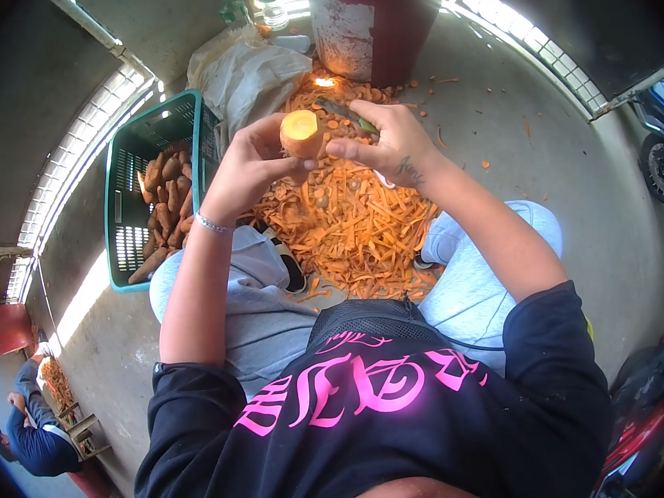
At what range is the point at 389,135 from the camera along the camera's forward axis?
0.758 ft

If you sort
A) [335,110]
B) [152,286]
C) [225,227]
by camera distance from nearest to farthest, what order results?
[335,110]
[225,227]
[152,286]

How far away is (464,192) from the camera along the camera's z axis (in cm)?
24.1

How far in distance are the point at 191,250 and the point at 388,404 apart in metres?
0.249

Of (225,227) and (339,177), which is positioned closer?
(225,227)

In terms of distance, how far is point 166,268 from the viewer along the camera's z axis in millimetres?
331

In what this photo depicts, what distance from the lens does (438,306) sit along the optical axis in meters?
0.401

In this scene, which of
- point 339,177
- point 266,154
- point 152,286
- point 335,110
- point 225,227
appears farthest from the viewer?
point 339,177

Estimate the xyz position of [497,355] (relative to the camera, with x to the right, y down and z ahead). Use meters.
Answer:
(0.261, 0.169, 0.316)

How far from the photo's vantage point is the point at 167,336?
0.255 m

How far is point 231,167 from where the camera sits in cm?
23.1

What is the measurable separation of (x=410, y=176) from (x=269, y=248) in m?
0.456

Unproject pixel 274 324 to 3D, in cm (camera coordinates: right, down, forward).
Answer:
(-9.1, 12.0, 38.4)

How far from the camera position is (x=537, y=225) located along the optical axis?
287 millimetres

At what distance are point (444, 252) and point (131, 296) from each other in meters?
1.137

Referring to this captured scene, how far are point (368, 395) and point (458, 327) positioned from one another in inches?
9.03

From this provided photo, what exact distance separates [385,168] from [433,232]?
453 millimetres

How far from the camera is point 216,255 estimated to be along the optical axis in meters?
0.251

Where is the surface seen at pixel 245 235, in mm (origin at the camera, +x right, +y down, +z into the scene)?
(-209, -33, 592)

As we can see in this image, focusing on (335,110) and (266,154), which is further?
(266,154)

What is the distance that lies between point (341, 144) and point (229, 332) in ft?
0.977

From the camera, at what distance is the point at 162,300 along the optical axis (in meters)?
0.308
